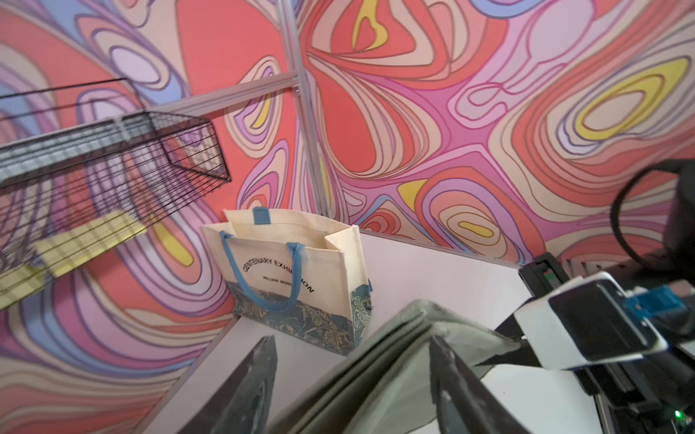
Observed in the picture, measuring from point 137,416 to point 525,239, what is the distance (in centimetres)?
95.3

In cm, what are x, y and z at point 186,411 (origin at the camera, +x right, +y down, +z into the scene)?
(-31.0, 35.4, 46.3)

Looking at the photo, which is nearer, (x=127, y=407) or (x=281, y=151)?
(x=127, y=407)

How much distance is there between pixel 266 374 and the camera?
3.35 inches

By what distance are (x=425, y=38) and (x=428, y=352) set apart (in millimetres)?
610

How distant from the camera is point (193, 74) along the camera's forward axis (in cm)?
47.9

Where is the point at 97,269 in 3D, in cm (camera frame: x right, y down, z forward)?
(-41.0, 8.7, 39.5)

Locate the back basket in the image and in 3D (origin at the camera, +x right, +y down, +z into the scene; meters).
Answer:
(112, 142), at (-0.344, -0.096, 0.353)

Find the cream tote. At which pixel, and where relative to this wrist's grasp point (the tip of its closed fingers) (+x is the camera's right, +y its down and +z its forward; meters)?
[294,270], offset (-0.097, 0.044, 0.335)

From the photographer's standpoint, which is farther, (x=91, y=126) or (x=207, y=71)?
(x=207, y=71)

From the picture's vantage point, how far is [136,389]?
0.47 metres

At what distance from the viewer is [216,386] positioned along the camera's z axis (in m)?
0.49

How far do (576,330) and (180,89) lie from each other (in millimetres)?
620

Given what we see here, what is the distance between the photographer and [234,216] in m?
0.56

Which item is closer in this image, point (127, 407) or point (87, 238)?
point (87, 238)

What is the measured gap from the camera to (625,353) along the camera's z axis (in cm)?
11.3

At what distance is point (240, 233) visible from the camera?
57.3 centimetres

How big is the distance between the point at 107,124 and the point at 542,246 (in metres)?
0.93

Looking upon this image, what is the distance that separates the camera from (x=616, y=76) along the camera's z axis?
17.08 inches
